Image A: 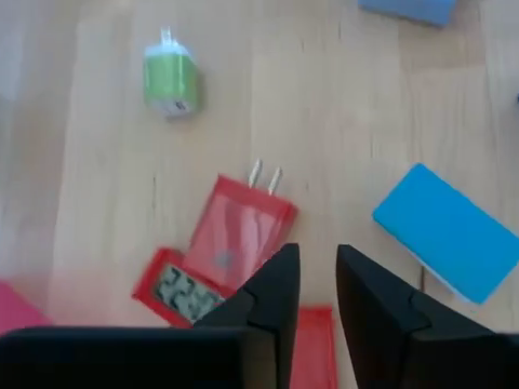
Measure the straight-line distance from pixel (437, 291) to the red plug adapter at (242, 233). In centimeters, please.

10.9 cm

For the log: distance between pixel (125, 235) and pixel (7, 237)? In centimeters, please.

9.3 cm

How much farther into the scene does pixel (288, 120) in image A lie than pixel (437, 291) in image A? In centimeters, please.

3.9 cm

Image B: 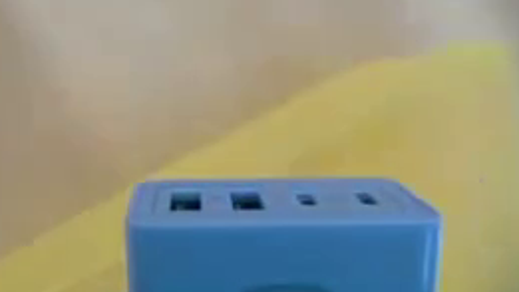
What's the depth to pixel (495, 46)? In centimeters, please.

34.2 cm

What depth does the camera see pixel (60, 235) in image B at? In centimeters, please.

23.3 cm

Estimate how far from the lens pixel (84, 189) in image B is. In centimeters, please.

23.6 cm

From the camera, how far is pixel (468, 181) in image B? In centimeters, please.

34.3 cm

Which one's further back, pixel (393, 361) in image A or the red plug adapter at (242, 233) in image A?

the red plug adapter at (242, 233) in image A

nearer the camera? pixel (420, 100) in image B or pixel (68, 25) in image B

pixel (68, 25) in image B

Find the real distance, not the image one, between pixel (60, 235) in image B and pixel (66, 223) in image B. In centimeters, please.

0.5 cm

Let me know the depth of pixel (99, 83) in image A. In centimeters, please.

26.2 cm

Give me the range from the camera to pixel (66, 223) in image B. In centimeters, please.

23.4 cm

